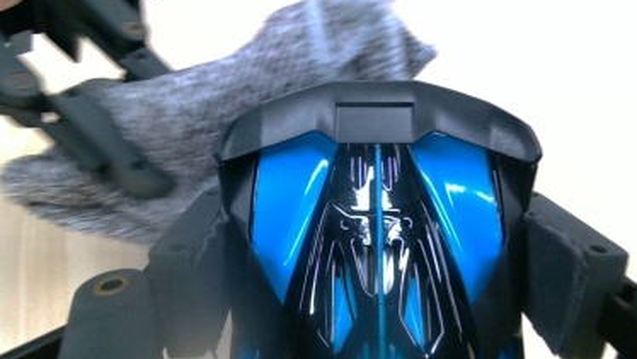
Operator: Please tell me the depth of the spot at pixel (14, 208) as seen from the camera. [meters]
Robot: 0.260 meters
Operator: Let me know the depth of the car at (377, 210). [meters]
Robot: 0.075 meters
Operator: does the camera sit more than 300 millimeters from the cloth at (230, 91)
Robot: no
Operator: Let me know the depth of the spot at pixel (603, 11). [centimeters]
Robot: 30.4 centimeters
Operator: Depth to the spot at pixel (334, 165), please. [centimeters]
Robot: 7.7 centimeters
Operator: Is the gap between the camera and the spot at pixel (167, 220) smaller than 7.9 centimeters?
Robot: no
